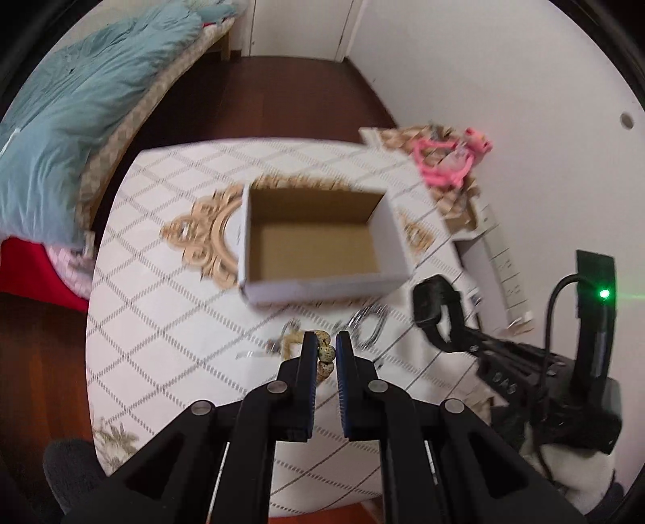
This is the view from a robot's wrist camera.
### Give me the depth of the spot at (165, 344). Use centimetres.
roughly 23.5 cm

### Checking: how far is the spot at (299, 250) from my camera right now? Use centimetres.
roughly 31.6 cm

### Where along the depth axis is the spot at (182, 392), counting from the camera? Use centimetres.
roughly 21.9 cm

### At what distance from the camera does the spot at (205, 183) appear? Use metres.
roughly 0.331 m

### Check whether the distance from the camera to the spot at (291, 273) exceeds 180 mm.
yes

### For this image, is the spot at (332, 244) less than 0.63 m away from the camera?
yes

